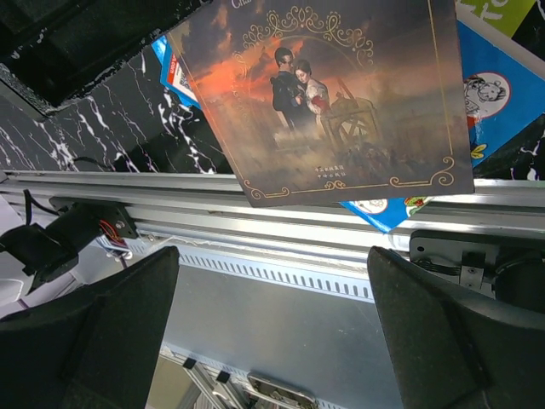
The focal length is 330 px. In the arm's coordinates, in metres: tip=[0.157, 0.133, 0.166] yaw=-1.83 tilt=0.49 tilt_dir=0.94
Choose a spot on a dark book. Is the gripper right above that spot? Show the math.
Dark book: pixel (332, 100)
Where the gripper would land: (326, 170)
Error right in the image ≈ -0.001 m
Error up in the image ≈ 0.044 m
Image right, in the arm's axes = (cos(yaw), sin(yaw)) = (cos(-1.83), sin(-1.83)) = (-0.256, -0.967)
Image up, in the arm's axes = (-sin(yaw), cos(yaw)) = (0.967, -0.256)
Move = error right × image right + error up × image up = -0.001 × (-0.256, -0.967) + 0.044 × (0.967, -0.256) = (0.043, -0.010) m
Target = tip + move = (0.157, 0.133) + (0.043, -0.010) = (0.200, 0.123) m
Length of the move = √(0.043² + (-0.010)²) = 0.044 m
Lined up (within 0.02 m)? 0.044 ≥ 0.02, so no
